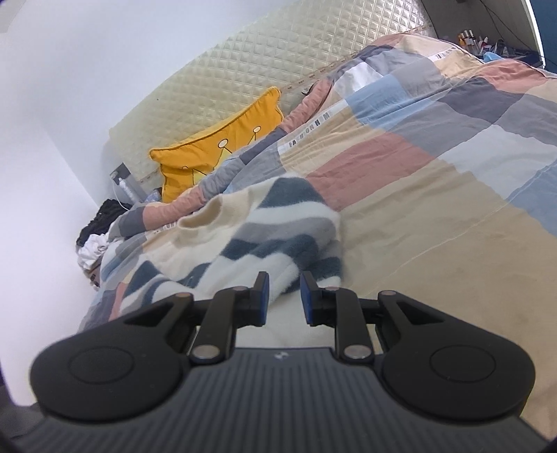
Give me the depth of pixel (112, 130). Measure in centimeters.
Depth: 112.0 centimeters.

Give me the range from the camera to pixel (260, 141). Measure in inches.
Roughly 31.1 inches from the viewpoint.

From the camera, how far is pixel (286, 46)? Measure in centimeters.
Approximately 95.6 centimeters.

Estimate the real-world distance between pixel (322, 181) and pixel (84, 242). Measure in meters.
Somewhere around 1.284 meters.

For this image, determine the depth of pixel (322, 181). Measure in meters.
I'd estimate 0.500 meters.

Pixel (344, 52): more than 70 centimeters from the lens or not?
yes

